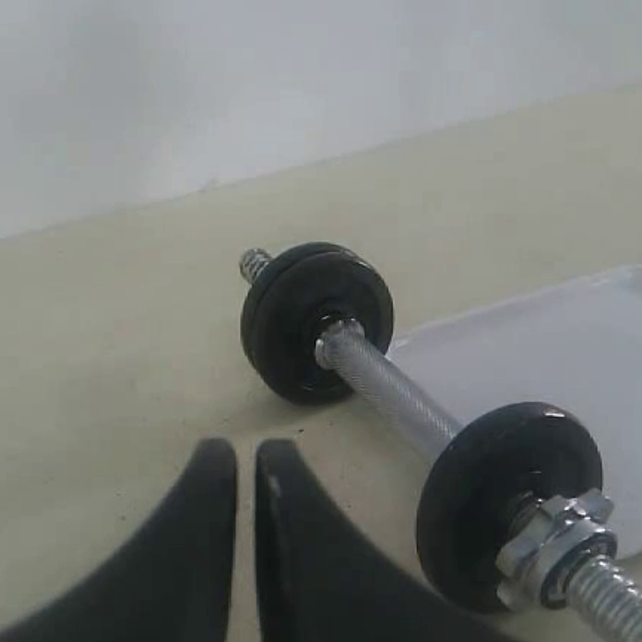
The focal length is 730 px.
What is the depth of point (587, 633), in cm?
30.1
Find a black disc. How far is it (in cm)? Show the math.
Position in the image: (318, 282)
Edges: (263, 380), (364, 263)
Size in pixels = √((364 - 263)² + (380 - 263)²) = 155 px
Physical size ≈ 8.8 cm
Depth = focal length · physical size / size in pixels = 730 · 8.8 / 155 = 41.4 cm
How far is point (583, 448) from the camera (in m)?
0.299
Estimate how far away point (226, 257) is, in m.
0.614
